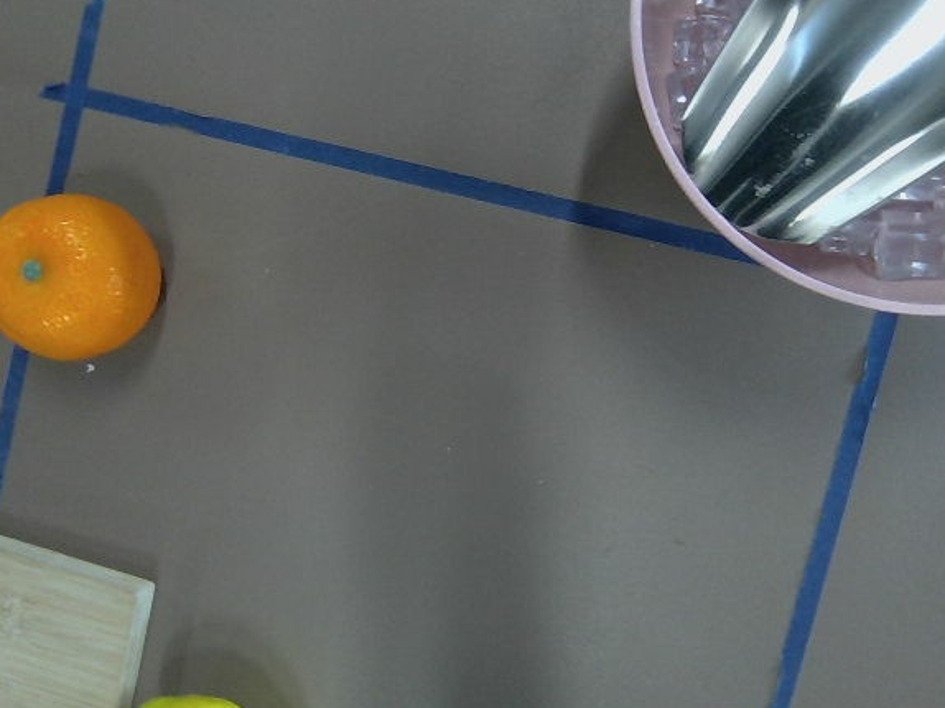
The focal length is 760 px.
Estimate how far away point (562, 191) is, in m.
0.359
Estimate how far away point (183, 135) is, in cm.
37.7
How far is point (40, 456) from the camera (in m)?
0.394
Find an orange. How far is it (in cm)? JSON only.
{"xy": [68, 269], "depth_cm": 33.3}
